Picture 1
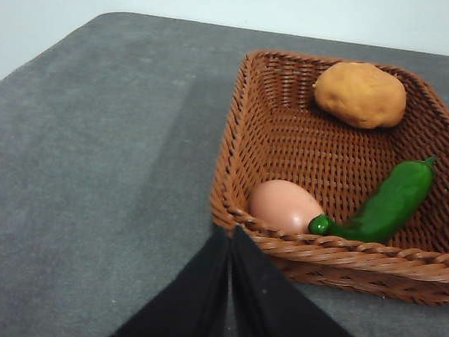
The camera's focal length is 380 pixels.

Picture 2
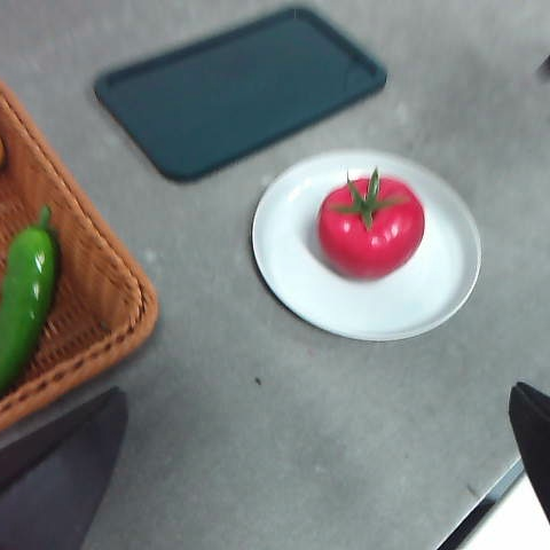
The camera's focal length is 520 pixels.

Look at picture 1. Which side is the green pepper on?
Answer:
right
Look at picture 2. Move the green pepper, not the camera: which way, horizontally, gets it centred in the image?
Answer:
right
